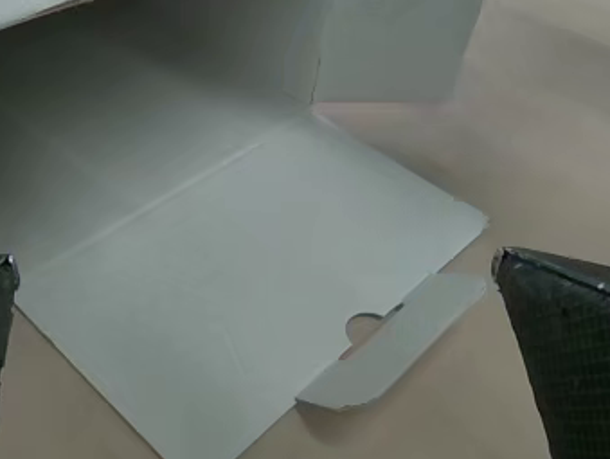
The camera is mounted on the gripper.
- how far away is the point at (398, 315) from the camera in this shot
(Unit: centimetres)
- Approx. 21.8 cm
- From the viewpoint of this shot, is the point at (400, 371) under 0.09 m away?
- No
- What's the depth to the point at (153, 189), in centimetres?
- Approx. 24.1 cm
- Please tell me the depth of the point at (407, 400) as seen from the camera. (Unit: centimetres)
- Approx. 19.6 cm
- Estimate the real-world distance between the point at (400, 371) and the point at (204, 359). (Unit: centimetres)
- Approx. 5.5 cm
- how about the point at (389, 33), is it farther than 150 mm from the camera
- Yes
